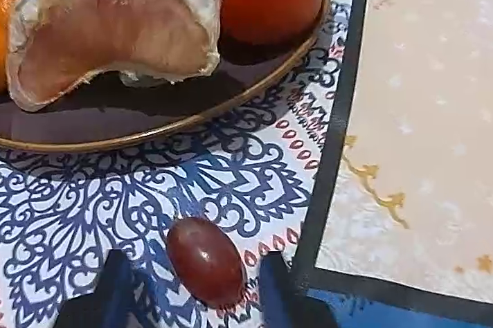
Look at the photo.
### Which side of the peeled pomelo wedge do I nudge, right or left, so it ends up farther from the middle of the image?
right

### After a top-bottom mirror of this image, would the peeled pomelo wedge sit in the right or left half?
left

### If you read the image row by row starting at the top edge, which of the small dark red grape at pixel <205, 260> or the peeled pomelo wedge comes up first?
the peeled pomelo wedge

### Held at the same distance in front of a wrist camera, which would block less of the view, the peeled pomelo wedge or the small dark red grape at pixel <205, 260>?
the small dark red grape

